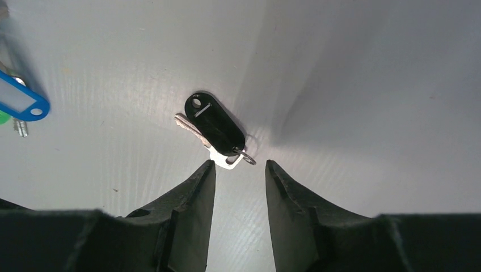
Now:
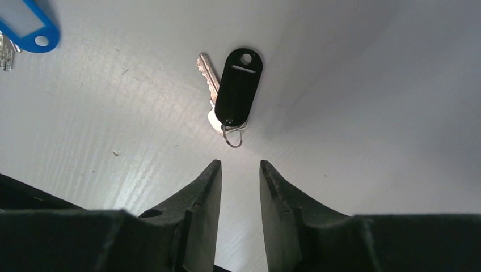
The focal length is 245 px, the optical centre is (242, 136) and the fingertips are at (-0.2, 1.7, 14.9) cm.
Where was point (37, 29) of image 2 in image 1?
[31, 104]
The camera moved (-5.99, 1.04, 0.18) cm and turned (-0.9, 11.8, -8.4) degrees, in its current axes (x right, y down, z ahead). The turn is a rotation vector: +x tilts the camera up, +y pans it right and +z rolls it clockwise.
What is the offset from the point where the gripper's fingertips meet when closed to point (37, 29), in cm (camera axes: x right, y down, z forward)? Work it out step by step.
Same point in image 1: (31, 104)
Lens distortion: small
Without the rotation = (31, 104) rotated by (0.9, -11.8, 8.4) degrees = (-69, 49)
Parallax in x = -69 - 37 = -106 px
Pixels from centre = -69 - 242 = -311 px
Depth = (focal length * move right - pixels from centre * move ahead) / parallax = (245 * (-5.99) - (-311) * 0.18) / (-106) = (-1467.55 - (-55.98)) / (-106) = -1411.57 / (-106) = 13.3 cm
Right of the camera ≈ -11.3 cm
Down from the camera ≈ -5.9 cm
From the fingertips = (right, down, depth) - fingertips = (-11.3, -5.9, 13.3) - (-0.2, 1.7, 14.9) = (-11.1, -7.6, -1.6) cm
Is that point where the fingertips would close? no
